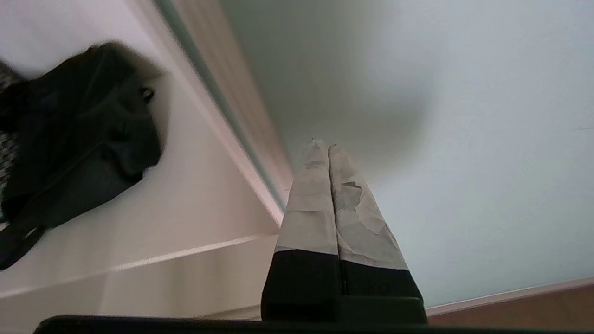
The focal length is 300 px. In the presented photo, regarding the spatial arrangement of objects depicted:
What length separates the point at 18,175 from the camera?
1.770ft

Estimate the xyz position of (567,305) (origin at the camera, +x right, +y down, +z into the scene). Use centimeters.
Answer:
(73.0, 36.7, 79.8)

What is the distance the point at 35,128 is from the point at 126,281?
54.7 cm

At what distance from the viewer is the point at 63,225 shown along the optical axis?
1.769 ft

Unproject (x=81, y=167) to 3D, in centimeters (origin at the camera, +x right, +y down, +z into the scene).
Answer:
(-34.7, -0.2, 47.8)

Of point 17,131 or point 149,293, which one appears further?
point 149,293

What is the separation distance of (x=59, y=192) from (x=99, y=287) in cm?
58.7

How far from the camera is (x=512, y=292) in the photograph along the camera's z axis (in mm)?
794

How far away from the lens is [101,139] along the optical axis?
1.568 feet

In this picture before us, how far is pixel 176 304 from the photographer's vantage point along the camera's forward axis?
87.5 centimetres

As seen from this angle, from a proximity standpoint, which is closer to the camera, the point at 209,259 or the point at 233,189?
the point at 233,189

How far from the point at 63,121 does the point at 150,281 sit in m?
0.555

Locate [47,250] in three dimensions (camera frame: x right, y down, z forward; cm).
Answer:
(-43.4, 14.2, 51.6)

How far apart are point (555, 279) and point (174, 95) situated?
1039mm

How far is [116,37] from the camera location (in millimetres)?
635

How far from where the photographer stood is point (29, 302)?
72.4 cm

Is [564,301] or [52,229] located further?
[564,301]

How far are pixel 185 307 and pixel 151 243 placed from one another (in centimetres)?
48.2

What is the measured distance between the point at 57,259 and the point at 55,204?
0.314ft

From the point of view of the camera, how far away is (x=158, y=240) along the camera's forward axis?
1.590ft

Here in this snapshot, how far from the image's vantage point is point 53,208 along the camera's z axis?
0.488m
